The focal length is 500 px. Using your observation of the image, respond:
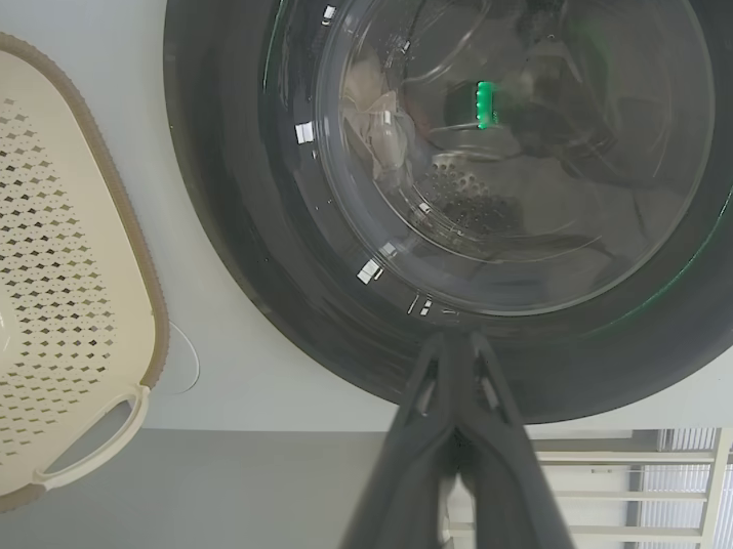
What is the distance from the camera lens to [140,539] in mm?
658

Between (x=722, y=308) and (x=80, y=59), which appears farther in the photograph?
(x=80, y=59)

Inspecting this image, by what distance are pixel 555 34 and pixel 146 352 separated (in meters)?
0.445

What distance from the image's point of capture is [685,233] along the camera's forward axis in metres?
0.341

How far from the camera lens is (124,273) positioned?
0.500 m

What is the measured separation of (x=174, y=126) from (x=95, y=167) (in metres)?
0.104

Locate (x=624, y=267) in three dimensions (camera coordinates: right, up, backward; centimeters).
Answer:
(20.8, 0.6, -37.2)

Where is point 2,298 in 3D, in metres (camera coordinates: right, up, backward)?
(-0.329, -0.023, -0.522)

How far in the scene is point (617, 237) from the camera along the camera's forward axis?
373 mm

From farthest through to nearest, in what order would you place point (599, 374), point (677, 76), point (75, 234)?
point (75, 234) → point (599, 374) → point (677, 76)

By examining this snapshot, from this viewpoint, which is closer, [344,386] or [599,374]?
[599,374]

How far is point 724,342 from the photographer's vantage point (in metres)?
0.345

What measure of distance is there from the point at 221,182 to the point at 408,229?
0.151 metres

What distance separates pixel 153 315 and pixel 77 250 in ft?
0.280

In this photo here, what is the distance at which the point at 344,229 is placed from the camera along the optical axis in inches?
16.73

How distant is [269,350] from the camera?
1.733ft

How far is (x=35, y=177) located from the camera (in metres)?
0.476

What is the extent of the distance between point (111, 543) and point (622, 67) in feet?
2.357

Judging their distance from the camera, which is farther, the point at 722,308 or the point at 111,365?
the point at 111,365

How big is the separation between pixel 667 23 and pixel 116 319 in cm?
52.4

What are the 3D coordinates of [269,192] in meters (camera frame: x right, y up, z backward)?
(-0.071, 0.063, -0.405)

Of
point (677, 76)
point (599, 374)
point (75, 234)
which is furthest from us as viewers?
point (75, 234)

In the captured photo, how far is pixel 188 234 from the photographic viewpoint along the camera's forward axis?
492mm
